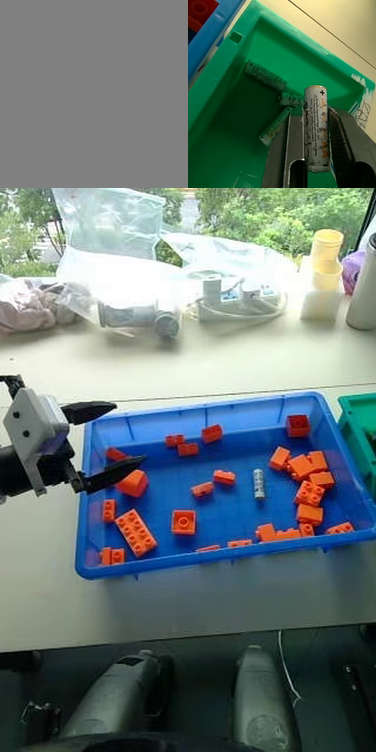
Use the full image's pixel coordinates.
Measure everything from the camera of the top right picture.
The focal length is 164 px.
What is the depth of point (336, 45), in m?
0.254
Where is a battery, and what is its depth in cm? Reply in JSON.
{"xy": [316, 128], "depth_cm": 8.7}
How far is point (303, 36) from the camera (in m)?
0.130
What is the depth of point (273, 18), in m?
0.122
